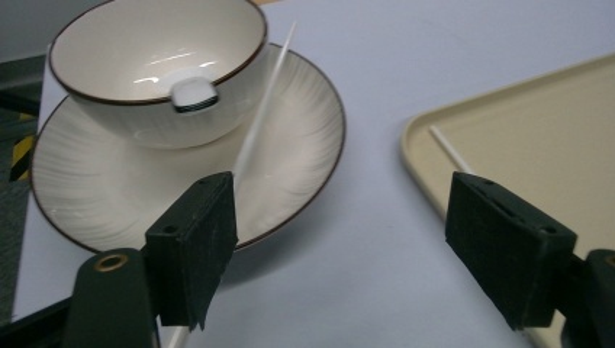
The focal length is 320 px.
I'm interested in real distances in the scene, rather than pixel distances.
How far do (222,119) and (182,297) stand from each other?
115mm

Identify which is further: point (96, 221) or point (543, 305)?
point (96, 221)

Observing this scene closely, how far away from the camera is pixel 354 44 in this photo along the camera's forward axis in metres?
0.294

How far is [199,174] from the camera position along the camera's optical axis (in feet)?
0.654

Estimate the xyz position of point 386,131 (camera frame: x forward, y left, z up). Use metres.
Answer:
(0.231, -0.058, 0.032)

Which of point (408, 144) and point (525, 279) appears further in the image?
point (408, 144)

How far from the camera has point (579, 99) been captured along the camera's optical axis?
0.249m

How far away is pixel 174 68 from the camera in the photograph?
8.54 inches

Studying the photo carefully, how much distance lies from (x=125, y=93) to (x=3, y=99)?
1147 mm

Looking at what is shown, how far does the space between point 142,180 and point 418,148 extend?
182 mm

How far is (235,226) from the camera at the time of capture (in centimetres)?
10.0

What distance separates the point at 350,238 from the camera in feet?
0.596

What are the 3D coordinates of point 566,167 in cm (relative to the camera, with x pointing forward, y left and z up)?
(21.0, -17.4, 0.5)

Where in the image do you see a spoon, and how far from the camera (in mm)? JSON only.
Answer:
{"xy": [195, 93], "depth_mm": 123}

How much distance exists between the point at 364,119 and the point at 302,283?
5.10 inches

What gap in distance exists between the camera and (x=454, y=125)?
0.231 m

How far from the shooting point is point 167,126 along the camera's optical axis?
15.4 centimetres

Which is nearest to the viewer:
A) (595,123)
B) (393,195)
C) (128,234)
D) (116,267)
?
(116,267)
